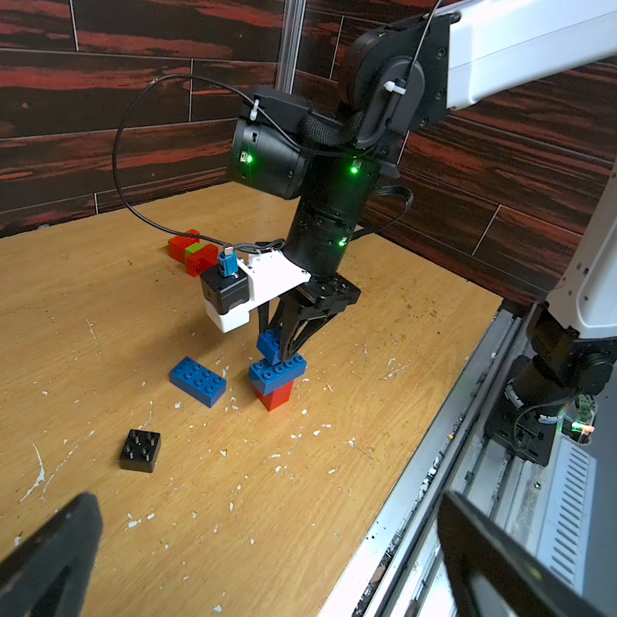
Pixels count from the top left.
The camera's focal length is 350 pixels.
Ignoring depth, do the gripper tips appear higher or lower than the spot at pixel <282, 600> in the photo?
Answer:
In the photo, the gripper tips appear higher than the spot at pixel <282, 600>.
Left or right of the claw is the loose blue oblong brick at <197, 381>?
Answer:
left
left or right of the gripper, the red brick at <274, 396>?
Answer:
That's right.
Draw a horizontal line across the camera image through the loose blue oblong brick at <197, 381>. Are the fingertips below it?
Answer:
Yes.
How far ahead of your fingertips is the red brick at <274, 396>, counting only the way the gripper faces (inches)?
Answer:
Estimated 10.2 in.
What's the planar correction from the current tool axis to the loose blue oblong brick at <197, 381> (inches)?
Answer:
Move 2.9 in to the left and 6.6 in down.
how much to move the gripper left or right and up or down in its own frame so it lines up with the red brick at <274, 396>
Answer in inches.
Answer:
Aligning the claw with the red brick at <274, 396> in the end effector's frame takes 0.7 in to the right and 7.0 in down.
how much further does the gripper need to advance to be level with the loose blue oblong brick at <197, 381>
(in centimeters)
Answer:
27.0 cm more.
